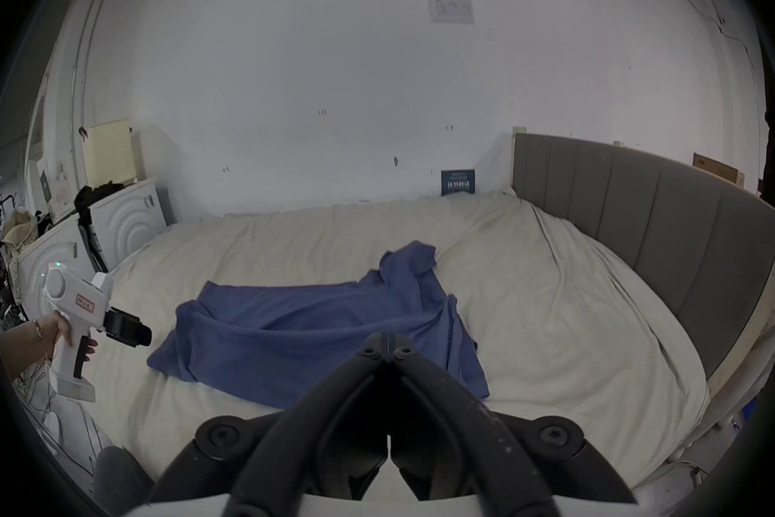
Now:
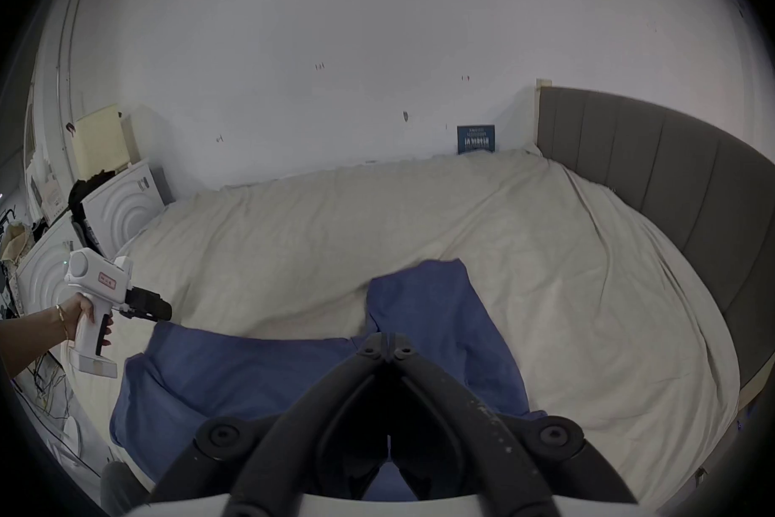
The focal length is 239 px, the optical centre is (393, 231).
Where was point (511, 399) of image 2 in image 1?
[471, 377]
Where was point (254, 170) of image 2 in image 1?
[256, 202]
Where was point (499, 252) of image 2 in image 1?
[467, 275]
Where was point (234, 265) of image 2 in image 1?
[246, 281]
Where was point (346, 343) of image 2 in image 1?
[345, 339]
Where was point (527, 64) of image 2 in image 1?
[505, 113]
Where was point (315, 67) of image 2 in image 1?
[317, 112]
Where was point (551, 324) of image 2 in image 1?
[505, 326]
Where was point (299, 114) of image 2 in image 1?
[301, 153]
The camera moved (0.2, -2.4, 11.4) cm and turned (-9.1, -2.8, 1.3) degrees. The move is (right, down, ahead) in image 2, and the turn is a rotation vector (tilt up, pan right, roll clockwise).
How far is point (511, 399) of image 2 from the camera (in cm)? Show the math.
Same point in image 1: (471, 377)
Lens distortion: too large to triangulate
Estimated depth ≈ 19.5 cm
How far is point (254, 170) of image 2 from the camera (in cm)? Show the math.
Same point in image 1: (256, 202)
Lens distortion: too large to triangulate
Estimated depth ≈ 109.1 cm
